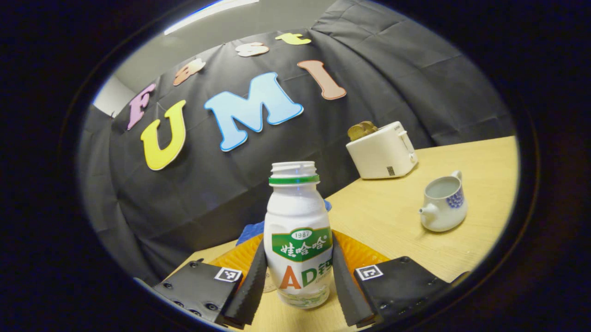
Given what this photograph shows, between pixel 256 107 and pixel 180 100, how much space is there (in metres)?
0.433

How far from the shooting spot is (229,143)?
1.755 feet

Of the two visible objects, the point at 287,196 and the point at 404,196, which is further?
the point at 404,196

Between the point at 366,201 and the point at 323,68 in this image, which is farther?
the point at 323,68

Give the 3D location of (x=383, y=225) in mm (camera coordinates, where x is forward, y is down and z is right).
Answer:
(227, 123, 167)

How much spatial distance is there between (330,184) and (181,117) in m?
0.772

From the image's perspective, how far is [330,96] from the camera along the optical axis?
597 mm

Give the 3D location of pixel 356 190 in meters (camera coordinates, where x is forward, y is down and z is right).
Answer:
(0.488, 0.088, 0.214)

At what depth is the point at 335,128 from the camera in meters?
0.597

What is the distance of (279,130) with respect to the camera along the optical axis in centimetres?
56.3

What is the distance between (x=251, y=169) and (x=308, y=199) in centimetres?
48.4

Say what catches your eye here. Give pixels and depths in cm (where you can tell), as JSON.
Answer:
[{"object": "bottle", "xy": [298, 240], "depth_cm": 9.1}, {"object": "teapot", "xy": [443, 203]}, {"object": "table", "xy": [393, 221], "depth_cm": 22.1}]

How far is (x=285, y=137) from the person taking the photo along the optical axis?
1.860ft

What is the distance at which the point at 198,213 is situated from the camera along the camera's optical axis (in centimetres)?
52.0

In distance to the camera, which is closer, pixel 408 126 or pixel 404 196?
pixel 404 196

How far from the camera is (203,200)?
0.524 m

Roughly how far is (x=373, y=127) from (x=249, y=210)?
1.914ft

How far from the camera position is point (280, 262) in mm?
92
